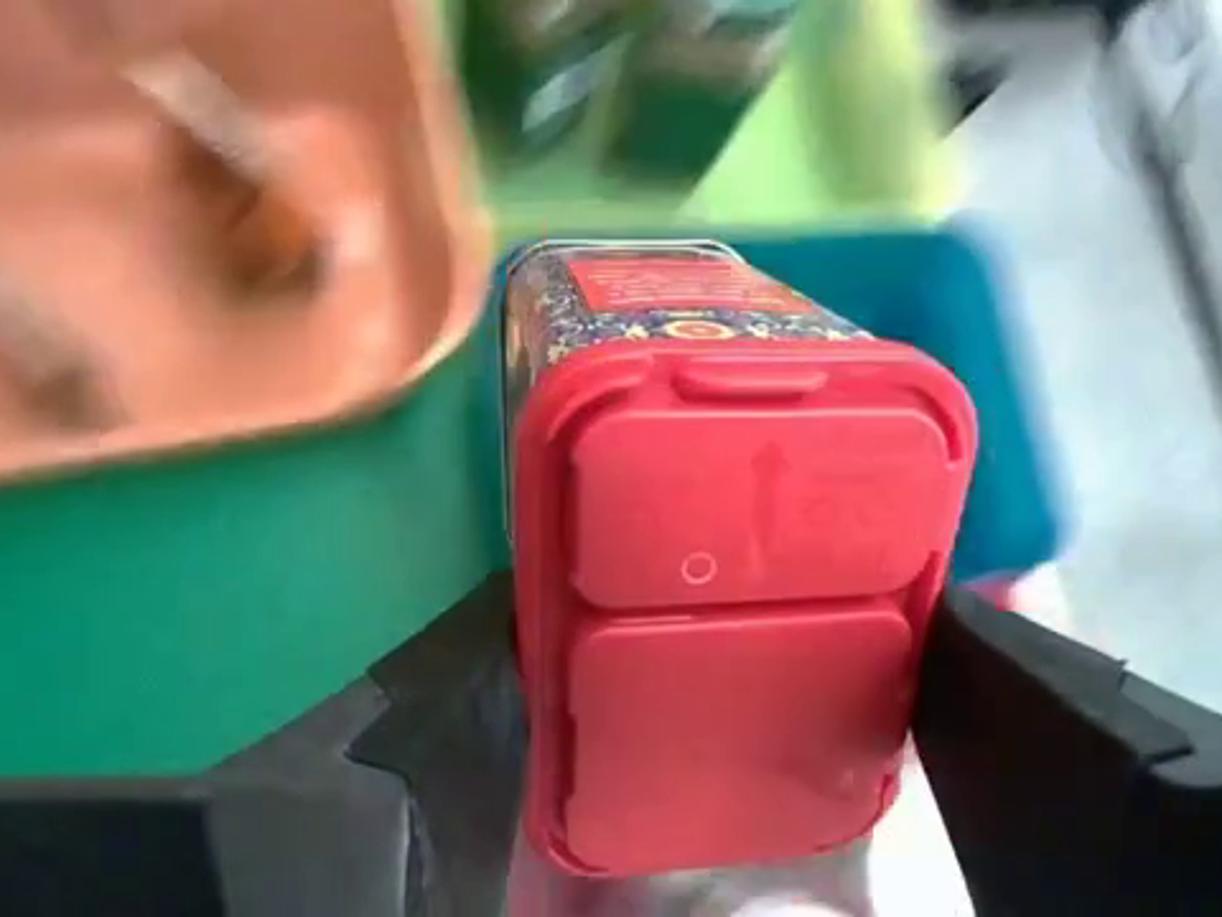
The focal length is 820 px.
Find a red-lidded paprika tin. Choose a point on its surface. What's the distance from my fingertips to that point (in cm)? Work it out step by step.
Where the fingertips would meet: pixel (722, 603), depth ≈ 10.9 cm
Red-lidded paprika tin: pixel (739, 441), depth ≈ 7.7 cm
Ahead = object depth - fingertip depth = 7.7 - 10.9 = -3.2 cm
Right of the fingertips ≈ -0.1 cm
Down from the fingertips ≈ -2.1 cm
Total distance = √(ahead² + right² + down²) = √((-3.2)² + (-0.1)² + (-2.1)²) = 3.8 cm
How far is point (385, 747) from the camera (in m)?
0.061
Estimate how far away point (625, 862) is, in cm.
9.6
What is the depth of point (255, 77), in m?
0.293
